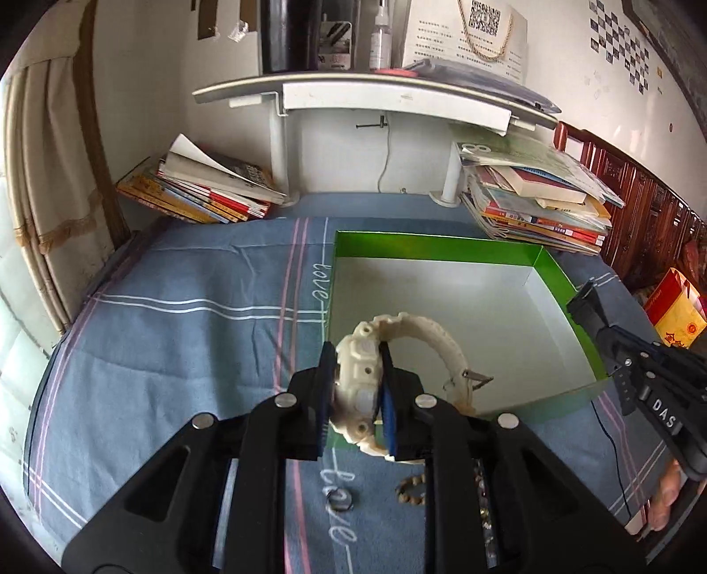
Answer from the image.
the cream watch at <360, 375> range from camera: 0.092 meters.
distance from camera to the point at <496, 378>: 0.234 meters.
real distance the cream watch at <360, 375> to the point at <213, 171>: 0.407 meters.
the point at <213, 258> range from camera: 0.365 meters.
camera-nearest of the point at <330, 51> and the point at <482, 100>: The point at <482, 100>.
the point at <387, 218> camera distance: 0.448 meters.
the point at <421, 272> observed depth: 0.322 meters.
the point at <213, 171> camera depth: 0.363 meters.
